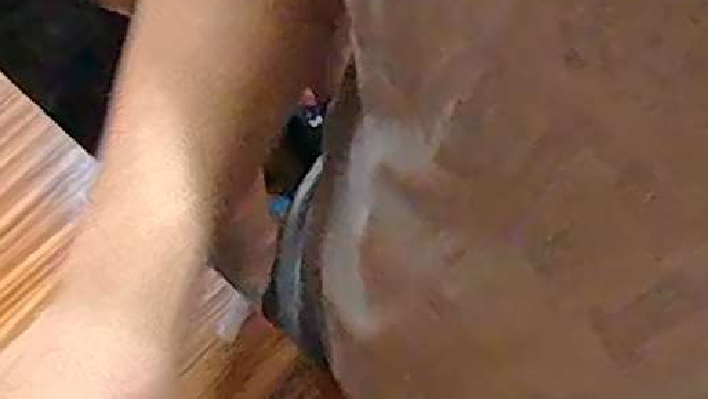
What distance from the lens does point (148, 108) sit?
15.33 inches

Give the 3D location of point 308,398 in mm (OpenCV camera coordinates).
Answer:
(-26, 112, 472)

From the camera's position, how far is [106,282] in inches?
13.35

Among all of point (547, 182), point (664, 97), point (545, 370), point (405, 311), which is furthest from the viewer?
point (405, 311)

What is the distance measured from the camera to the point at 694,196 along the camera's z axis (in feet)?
0.701

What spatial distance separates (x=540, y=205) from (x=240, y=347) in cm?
26.4

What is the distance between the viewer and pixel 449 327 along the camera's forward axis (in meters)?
0.314

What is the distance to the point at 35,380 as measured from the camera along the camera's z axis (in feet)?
1.034

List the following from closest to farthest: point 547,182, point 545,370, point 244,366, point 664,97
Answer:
point 664,97 < point 547,182 < point 545,370 < point 244,366

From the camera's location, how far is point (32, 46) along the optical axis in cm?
82.2

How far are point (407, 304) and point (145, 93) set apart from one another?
160 mm

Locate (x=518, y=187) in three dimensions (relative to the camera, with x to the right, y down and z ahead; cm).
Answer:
(4.9, -0.4, 26.2)

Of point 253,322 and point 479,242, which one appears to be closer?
point 479,242

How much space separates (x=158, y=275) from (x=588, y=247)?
17.0 cm

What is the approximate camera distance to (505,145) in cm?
25.8

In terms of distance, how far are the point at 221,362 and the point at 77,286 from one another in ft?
0.490

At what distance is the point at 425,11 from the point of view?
0.258 metres

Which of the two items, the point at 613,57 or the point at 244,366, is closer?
the point at 613,57

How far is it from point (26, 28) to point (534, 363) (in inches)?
26.89

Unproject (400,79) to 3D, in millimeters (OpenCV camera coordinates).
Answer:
(15, -40, 289)

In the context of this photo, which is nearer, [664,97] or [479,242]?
[664,97]

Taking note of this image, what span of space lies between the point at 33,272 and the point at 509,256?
1.077 feet

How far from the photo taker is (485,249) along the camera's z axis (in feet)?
0.922
